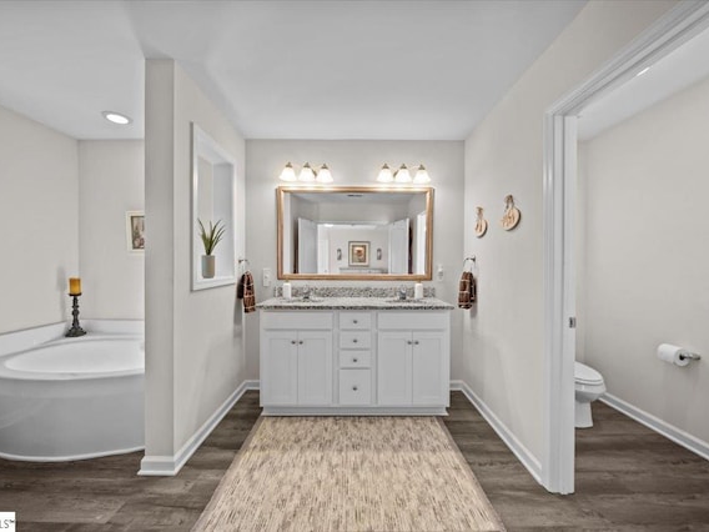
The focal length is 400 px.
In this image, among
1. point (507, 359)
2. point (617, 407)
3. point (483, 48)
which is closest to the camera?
point (483, 48)

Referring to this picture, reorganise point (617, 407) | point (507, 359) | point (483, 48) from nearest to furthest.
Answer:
point (483, 48)
point (507, 359)
point (617, 407)

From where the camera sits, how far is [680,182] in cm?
272

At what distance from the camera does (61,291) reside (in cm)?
352

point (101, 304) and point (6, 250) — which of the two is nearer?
point (6, 250)

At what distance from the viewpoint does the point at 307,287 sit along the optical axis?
3.78 metres

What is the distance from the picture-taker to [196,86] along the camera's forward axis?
8.42 ft

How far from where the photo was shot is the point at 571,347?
2.07 metres

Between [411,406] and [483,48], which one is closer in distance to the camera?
[483,48]

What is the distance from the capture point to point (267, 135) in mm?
3603

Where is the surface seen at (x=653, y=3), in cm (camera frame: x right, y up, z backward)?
(106, 93, -142)

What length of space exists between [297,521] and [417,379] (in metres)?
1.52

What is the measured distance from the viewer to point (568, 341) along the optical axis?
207 cm

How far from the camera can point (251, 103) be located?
286 cm

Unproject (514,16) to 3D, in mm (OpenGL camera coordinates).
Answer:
(744, 1155, -1862)

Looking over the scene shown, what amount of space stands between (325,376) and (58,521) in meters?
1.74

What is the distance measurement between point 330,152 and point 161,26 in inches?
76.3

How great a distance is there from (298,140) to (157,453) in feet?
8.97

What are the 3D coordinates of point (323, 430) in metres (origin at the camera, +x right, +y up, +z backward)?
(-0.22, -1.18, -2.88)

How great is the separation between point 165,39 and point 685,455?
384cm

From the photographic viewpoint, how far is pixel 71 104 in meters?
2.86

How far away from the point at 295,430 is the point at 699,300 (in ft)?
9.29

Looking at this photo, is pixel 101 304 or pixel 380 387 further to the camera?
pixel 101 304
